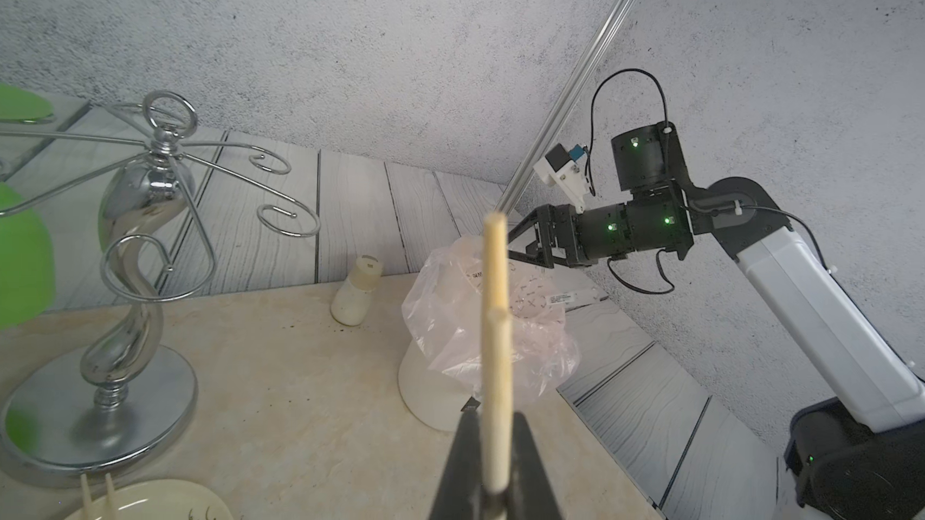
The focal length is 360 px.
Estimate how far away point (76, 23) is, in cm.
33.7
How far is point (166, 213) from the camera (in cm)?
29.4
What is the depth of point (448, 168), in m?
0.771
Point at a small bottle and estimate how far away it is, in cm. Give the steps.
Location: (348, 309)
Opposite edges: (341, 323), (374, 257)
Apparent size = √((374 − 341)² + (323 − 257)²) = 74 px
Real size ≈ 12.2 cm
Depth = focal length × real size ÷ apparent size = 360 × 12.2 ÷ 74 = 59.4 cm
